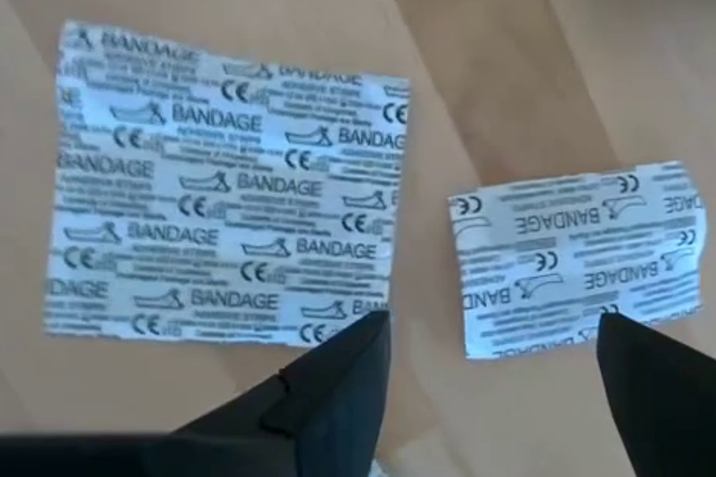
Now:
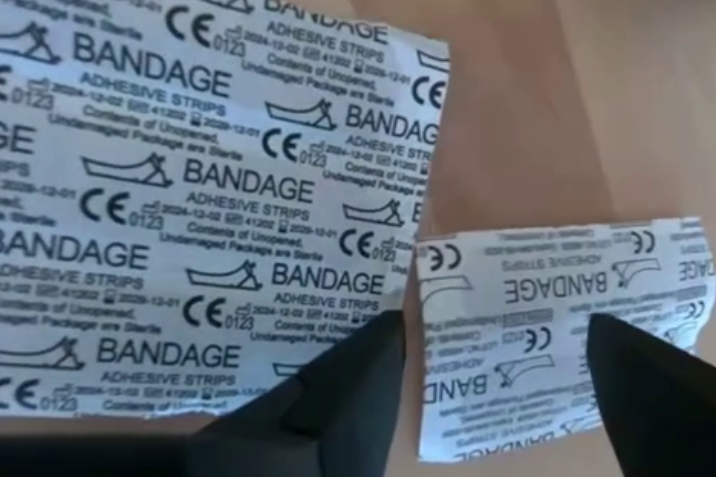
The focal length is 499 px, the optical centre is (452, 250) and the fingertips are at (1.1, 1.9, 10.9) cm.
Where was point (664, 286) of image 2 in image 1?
[652, 217]
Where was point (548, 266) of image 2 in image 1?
[548, 206]
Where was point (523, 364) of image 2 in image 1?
[538, 280]
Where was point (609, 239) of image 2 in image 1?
[598, 183]
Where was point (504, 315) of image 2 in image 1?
[516, 243]
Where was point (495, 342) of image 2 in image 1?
[512, 263]
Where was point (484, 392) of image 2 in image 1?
[509, 301]
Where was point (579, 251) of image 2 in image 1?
[572, 193]
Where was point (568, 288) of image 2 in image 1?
[566, 221]
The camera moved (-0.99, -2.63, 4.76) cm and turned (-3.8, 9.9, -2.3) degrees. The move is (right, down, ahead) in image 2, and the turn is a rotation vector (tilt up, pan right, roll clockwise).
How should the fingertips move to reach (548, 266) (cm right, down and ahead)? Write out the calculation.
Match in image 1: (548, 206)
Lens distortion: small
With the camera's turn undone = (548, 206) rotated by (3.8, -9.9, 2.3) degrees = (463, 176)
Disparity in y = 176 − 266 = -90 px
Pixels from centre = 176 − 250 = -74 px
Depth = (focal length × move down − pixels from centre × move ahead) ÷ disparity = (499 × (-2.63) − (-74) × 4.76) ÷ (-90) = (-1312.37 − (-352.24)) ÷ (-90) = -960.13 ÷ (-90) = 10.7 cm
Right of the camera = (x − centre x) × depth ÷ focal length = (548 − 452) × 10.7 ÷ 499 = 2.1 cm
Down from the camera = (y − centre y) × depth ÷ focal length = (266 − 250) × 10.7 ÷ 499 = 0.3 cm
Offset = (right, down, depth) − fingertips = (2.1, 0.3, 10.7) − (1.1, 1.9, 10.9) = (1.0, -1.6, -0.2) cm
Is that point where the fingertips would close? maybe
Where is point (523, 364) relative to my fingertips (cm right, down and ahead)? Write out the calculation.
Match in image 1: (538, 280)
Lens distortion: small
With the camera's turn undone = (538, 280) rotated by (3.8, -9.9, 2.3) degrees = (450, 248)
Disparity in y = 248 − 364 = -116 px
Pixels from centre = 248 − 250 = -2 px
Depth = (focal length × move down − pixels from centre × move ahead) ÷ disparity = (499 × (-2.63) − (-2) × 4.76) ÷ (-116) = (-1312.37 − (-9.52)) ÷ (-116) = -1302.85 ÷ (-116) = 11.2 cm
Right of the camera = (x − centre x) × depth ÷ focal length = (523 − 452) × 11.2 ÷ 499 = 1.6 cm
Down from the camera = (y − centre y) × depth ÷ focal length = (364 − 250) × 11.2 ÷ 499 = 2.6 cm
Offset = (right, down, depth) − fingertips = (1.6, 2.6, 11.2) − (1.1, 1.9, 10.9) = (0.5, 0.7, 0.3) cm
Is that point where the fingertips would close? yes
